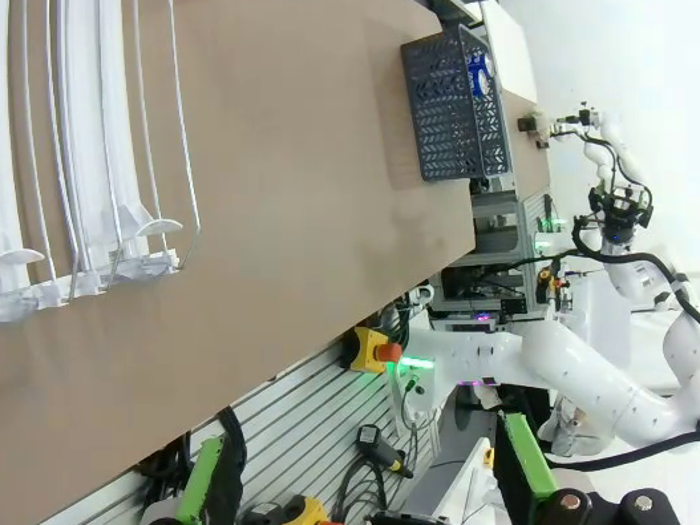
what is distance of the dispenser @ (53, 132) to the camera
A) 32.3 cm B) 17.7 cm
A
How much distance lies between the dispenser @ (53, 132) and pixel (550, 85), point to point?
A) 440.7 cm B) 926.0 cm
A
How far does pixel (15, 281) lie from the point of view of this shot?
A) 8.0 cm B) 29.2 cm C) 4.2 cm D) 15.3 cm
B
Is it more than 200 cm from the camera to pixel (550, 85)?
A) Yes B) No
A
